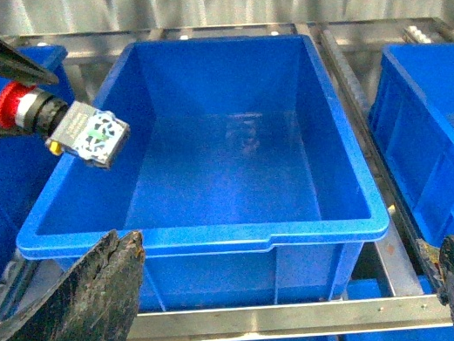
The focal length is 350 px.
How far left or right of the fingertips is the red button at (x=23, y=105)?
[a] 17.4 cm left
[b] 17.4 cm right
[a]
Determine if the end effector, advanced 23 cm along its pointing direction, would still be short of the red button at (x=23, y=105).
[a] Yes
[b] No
[b]
